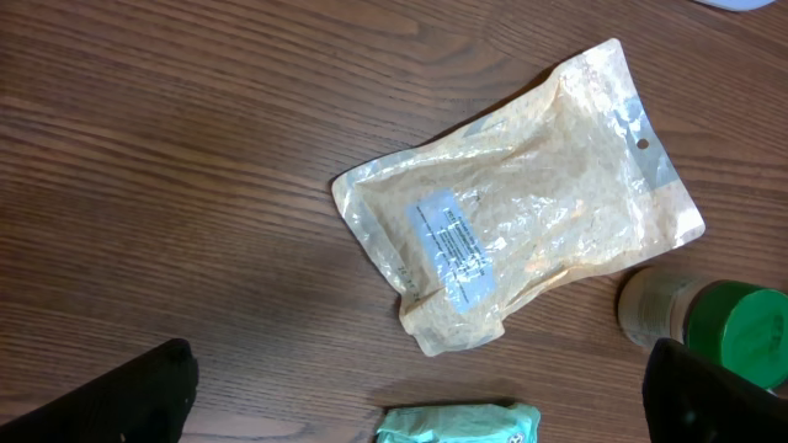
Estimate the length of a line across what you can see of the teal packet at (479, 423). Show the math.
Physical span: about 11.2 cm
Endpoints: (382, 423), (537, 423)
Span in the image = 537 - 382 = 155 px
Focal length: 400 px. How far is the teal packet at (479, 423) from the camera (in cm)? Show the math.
Distance = focal length * physical span / span in the image = 400 * 11.2 / 155 = 28.9 cm
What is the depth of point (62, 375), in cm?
23.7
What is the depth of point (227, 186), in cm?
25.1
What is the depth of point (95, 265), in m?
0.24
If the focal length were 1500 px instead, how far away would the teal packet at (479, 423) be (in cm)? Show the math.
Distance = focal length * physical span / span in the image = 1500 * 11.2 / 155 = 108.4 cm
